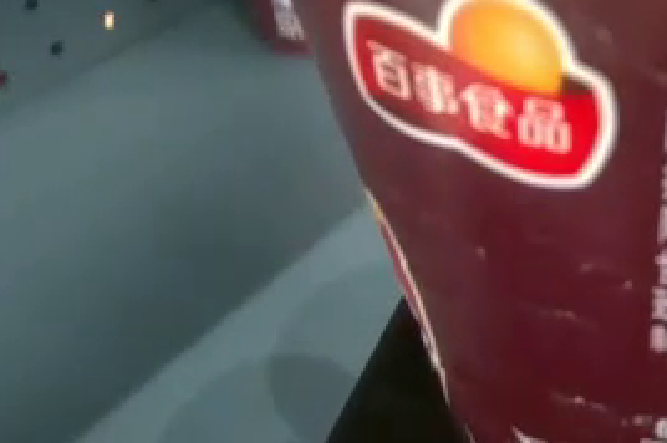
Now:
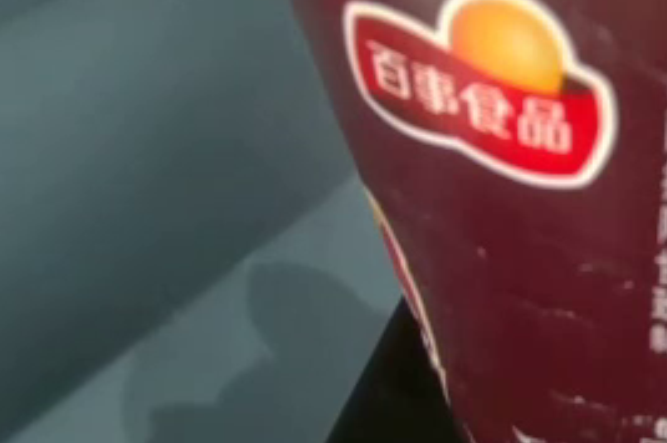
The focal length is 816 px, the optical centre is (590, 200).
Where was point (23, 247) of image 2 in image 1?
[30, 314]
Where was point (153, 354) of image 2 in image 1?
[148, 406]
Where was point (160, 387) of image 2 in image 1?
[155, 435]
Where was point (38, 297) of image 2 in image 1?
[44, 359]
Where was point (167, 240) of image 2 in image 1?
[161, 301]
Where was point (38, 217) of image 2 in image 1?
[43, 287]
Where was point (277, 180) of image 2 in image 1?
[261, 242]
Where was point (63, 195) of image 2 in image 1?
[66, 265]
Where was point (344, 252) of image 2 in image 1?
[324, 304]
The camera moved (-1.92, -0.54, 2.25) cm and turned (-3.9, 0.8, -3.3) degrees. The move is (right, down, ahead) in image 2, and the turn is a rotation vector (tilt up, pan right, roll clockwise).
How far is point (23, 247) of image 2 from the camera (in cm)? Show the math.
Match in image 1: (30, 314)
Lens distortion: too large to triangulate
Depth ≈ 24.0 cm
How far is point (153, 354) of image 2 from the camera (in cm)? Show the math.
Match in image 1: (148, 406)
Lens distortion: small
Without the rotation = (148, 406) rotated by (3.9, -0.8, 3.3) degrees = (130, 323)
Disparity in y = 323 − 354 = -31 px
Pixels from centre = 323 − 200 = 123 px
Depth = (focal length × move down − pixels from centre × move ahead) ÷ disparity = (816 × (-0.54) − 123 × 2.25) ÷ (-31) = (-440.64 − 276.75) ÷ (-31) = -717.39 ÷ (-31) = 23.1 cm
